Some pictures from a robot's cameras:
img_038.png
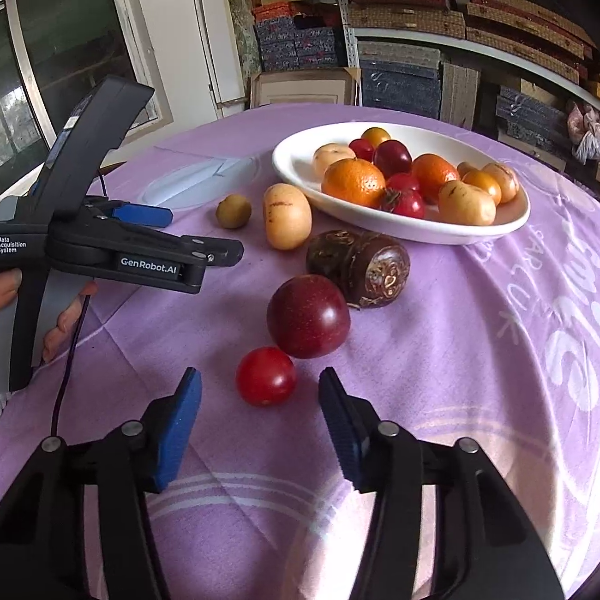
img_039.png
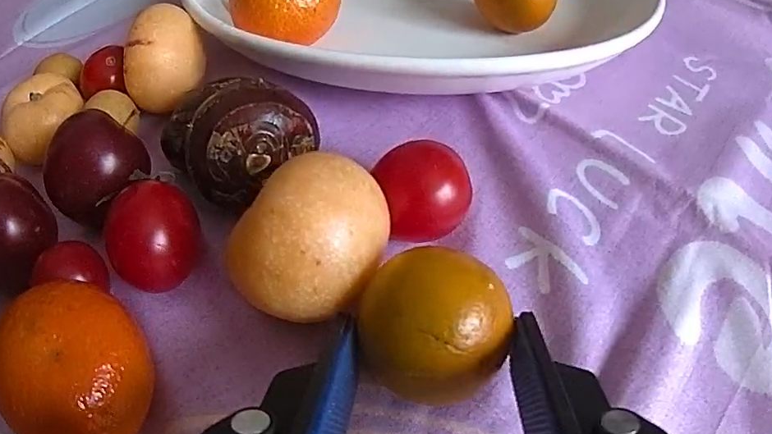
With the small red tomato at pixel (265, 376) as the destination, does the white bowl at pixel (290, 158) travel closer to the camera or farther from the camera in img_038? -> closer
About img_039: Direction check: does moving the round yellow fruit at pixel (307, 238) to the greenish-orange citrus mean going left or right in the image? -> right
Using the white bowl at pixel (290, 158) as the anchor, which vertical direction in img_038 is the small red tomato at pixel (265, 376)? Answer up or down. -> down
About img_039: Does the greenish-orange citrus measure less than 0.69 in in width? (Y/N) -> N
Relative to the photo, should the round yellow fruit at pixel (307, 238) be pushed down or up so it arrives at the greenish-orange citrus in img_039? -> down
